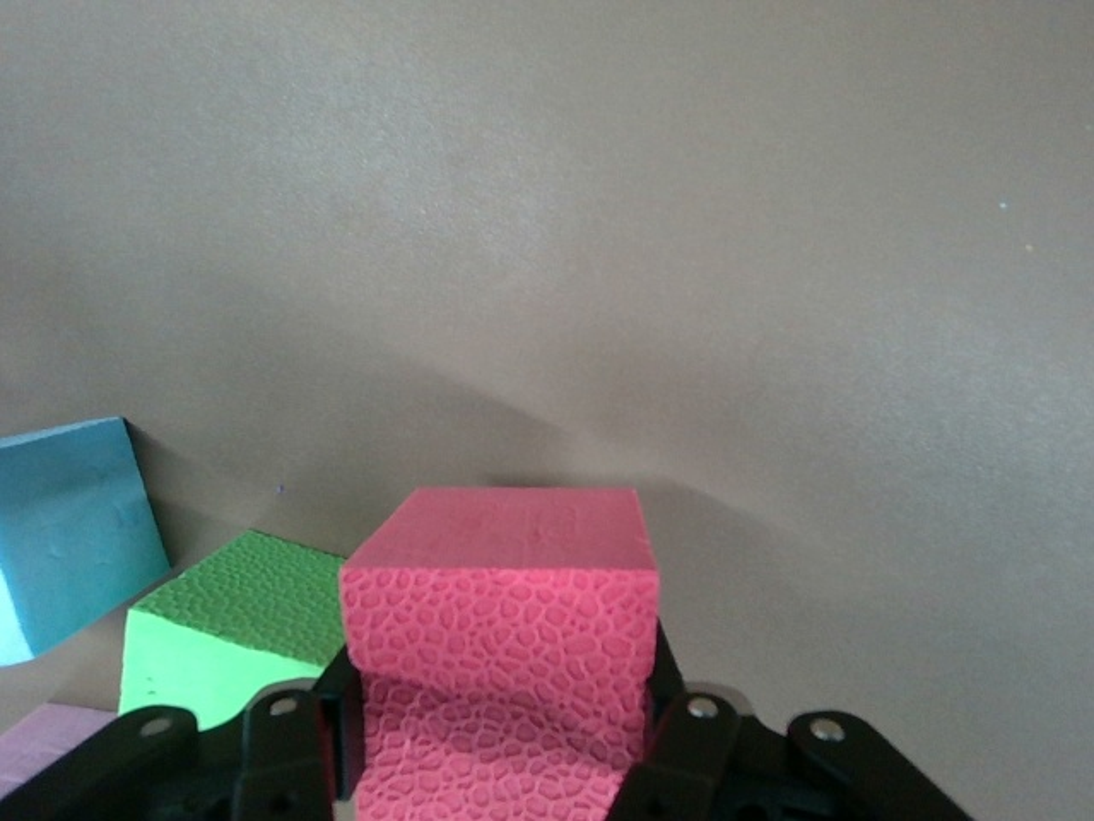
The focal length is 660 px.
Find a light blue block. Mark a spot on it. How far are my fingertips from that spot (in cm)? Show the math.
Where the fingertips would meet: at (510, 668), depth ≈ 16.4 cm
Light blue block: at (81, 548), depth ≈ 20.7 cm
Ahead = object depth - fingertip depth = 20.7 - 16.4 = 4.3 cm
Right of the fingertips ≈ -13.8 cm
Down from the fingertips ≈ -2.1 cm
Total distance = √(ahead² + right² + down²) = √(4.3² + (-13.8)² + (-2.1)²) = 14.6 cm
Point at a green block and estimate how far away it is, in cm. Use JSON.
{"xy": [248, 620], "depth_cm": 19.0}
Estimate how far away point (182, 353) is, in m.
0.22
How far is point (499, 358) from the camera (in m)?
0.21
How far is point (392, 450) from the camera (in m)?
0.22
